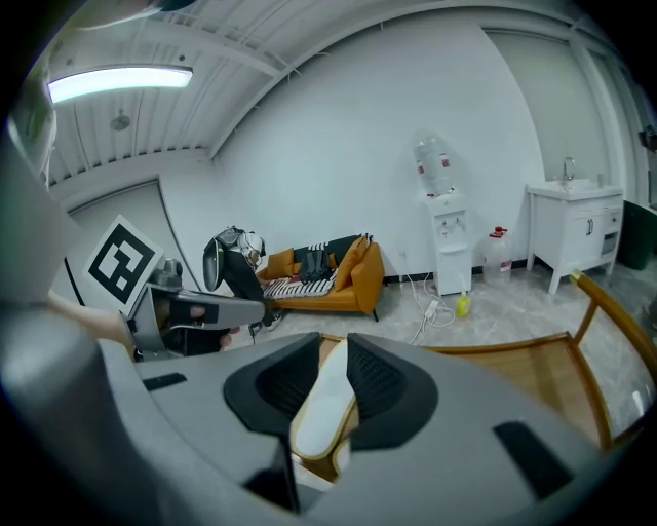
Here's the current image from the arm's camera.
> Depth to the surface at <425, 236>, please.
4.4 feet
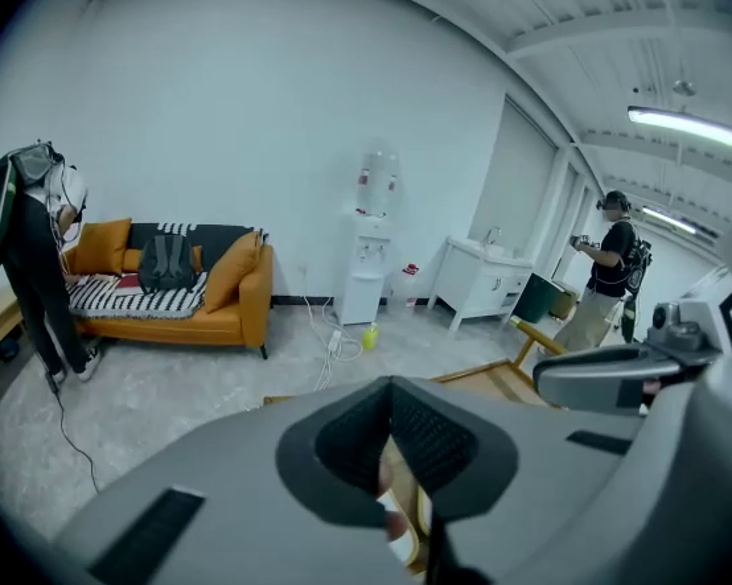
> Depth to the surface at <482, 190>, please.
5.6 feet
